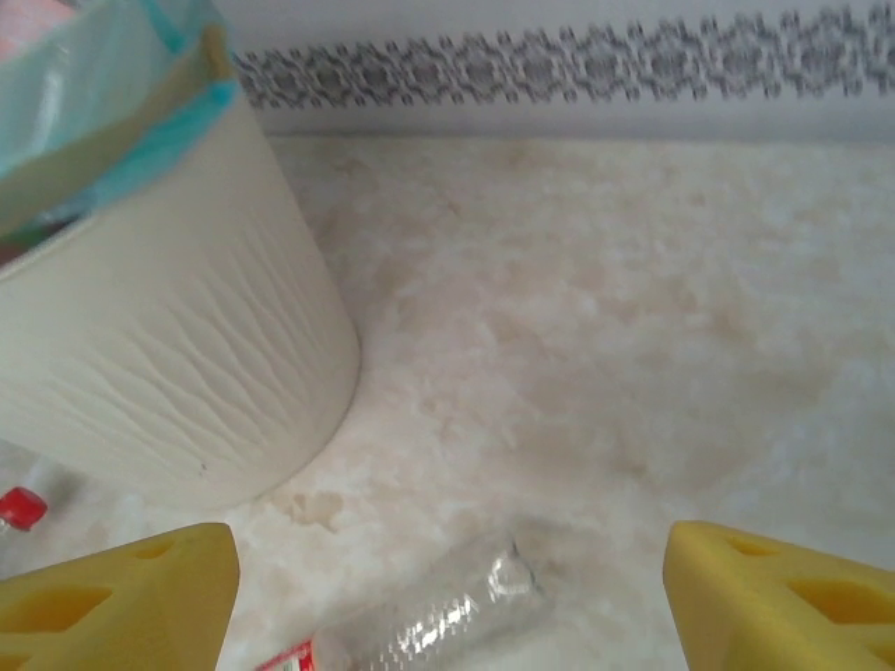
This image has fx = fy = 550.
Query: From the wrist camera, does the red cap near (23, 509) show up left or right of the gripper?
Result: left
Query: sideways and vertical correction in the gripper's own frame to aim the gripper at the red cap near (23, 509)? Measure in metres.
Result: 0.309 m to the left, then 0.210 m down
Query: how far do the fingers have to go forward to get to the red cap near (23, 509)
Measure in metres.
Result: 0.236 m
